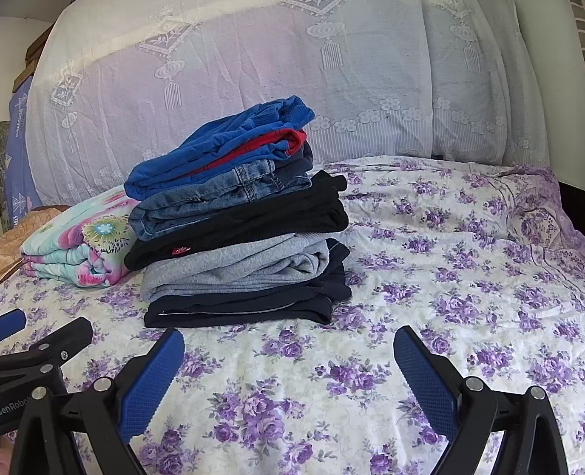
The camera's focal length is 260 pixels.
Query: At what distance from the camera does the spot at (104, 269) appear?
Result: around 0.350 meters
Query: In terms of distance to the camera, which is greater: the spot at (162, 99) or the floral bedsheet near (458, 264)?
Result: the spot at (162, 99)
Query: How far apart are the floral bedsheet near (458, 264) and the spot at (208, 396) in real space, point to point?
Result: around 0.435 meters
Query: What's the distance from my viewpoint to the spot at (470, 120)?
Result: around 0.513 meters
